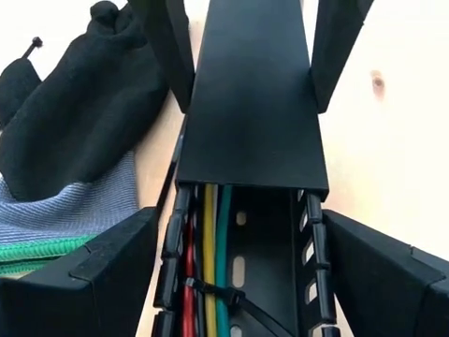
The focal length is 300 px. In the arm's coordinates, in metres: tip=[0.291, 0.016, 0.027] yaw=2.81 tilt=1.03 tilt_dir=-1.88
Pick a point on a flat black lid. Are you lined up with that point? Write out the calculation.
Flat black lid: pixel (253, 103)
Where the gripper would land if lowered straight down: (240, 246)
Gap right in the picture ≈ 0.006 m
Gap up in the picture ≈ 0.041 m
Picture right, in the arm's axes = (cos(yaw), sin(yaw)) = (cos(2.81), sin(2.81)) = (-0.946, 0.326)
Picture up, in the arm's axes = (-sin(yaw), cos(yaw)) = (-0.326, -0.946)
Move = gap right · picture right + gap up · picture up = 0.006 · (-0.946, 0.326) + 0.041 · (-0.326, -0.946) = (-0.019, -0.037) m
Goal = tip + move = (0.291, 0.016) + (-0.019, -0.037) = (0.272, -0.021) m
Distance to move = √((-0.019)² + (-0.037)²) = 0.042 m
Lined up (within 0.02 m)? 0.042 ≥ 0.02, so no
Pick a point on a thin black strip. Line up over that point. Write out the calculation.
Thin black strip: pixel (224, 300)
Where the gripper would land if lowered straight down: (240, 246)
Gap right in the picture ≈ -0.007 m
Gap up in the picture ≈ -0.023 m
Picture right, in the arm's axes = (cos(yaw), sin(yaw)) = (cos(2.81), sin(2.81)) = (-0.946, 0.326)
Picture up, in the arm's axes = (-sin(yaw), cos(yaw)) = (-0.326, -0.946)
Move = gap right · picture right + gap up · picture up = -0.007 · (-0.946, 0.326) + (-0.023) · (-0.326, -0.946) = (0.014, 0.019) m
Goal = tip + move = (0.291, 0.016) + (0.014, 0.019) = (0.305, 0.035) m
Distance to move = √(0.014² + 0.019²) = 0.024 m
Already lined up (within 0.02 m)? 0.024 ≥ 0.02, so no
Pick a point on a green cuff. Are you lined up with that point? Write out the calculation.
Green cuff: pixel (14, 252)
Where the gripper would land if lowered straight down: (240, 246)
Gap right in the picture ≈ -0.087 m
Gap up in the picture ≈ -0.006 m
Picture right, in the arm's axes = (cos(yaw), sin(yaw)) = (cos(2.81), sin(2.81)) = (-0.946, 0.326)
Picture up, in the arm's axes = (-sin(yaw), cos(yaw)) = (-0.326, -0.946)
Move = gap right · picture right + gap up · picture up = -0.087 · (-0.946, 0.326) + (-0.006) · (-0.326, -0.946) = (0.084, -0.023) m
Goal = tip + move = (0.291, 0.016) + (0.084, -0.023) = (0.375, -0.007) m
Distance to move = √(0.084² + (-0.023)²) = 0.087 m
Lined up (within 0.02 m)? 0.087 ≥ 0.02, so no
